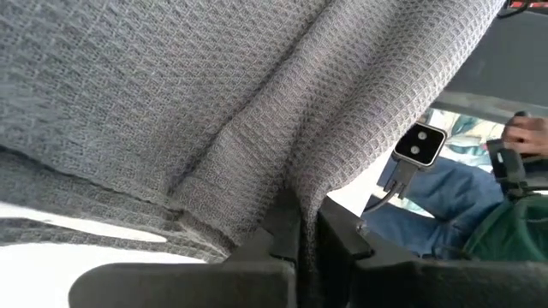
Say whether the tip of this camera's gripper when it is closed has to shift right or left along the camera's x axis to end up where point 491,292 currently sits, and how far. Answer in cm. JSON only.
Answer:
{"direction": "right", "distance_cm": 1.8}

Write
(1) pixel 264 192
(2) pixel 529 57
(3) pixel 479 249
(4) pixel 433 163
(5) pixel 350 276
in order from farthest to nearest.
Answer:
1. (2) pixel 529 57
2. (3) pixel 479 249
3. (4) pixel 433 163
4. (1) pixel 264 192
5. (5) pixel 350 276

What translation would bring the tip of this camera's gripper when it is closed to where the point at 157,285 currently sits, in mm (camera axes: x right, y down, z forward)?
(-25, -3, -74)

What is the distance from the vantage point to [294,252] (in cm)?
6.1

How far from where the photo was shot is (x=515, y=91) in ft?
4.051

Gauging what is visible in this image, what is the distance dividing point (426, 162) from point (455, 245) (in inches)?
22.63

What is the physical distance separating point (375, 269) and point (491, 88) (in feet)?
5.302

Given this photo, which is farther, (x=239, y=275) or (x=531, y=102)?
(x=531, y=102)

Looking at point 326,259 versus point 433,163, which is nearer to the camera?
point 326,259

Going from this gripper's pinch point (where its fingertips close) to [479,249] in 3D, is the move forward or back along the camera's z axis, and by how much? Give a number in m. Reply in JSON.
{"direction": "forward", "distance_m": 0.542}

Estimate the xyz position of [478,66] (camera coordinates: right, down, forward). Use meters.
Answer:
(0.934, -0.421, 1.269)

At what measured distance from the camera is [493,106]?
4.275ft

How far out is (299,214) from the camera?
0.082 m

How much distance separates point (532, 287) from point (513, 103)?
163.1cm

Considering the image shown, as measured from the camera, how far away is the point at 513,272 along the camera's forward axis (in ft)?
0.113

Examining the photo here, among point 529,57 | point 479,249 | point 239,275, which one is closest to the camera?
point 239,275

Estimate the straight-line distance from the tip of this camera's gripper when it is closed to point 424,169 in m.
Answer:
0.251

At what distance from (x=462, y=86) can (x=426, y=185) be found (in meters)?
0.862

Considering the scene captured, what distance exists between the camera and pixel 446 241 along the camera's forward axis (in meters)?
0.742

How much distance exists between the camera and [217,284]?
0.115ft

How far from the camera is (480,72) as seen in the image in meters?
1.275

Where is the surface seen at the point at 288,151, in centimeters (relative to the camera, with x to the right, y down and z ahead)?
(0.5, -0.2, 10.8)

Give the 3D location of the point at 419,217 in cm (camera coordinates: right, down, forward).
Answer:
(42.2, 17.8, 81.0)

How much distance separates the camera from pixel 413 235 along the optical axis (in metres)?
0.797

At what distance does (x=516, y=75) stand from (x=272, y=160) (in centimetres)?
157.2

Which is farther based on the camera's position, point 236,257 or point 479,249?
point 479,249

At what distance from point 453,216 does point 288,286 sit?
2.811 ft
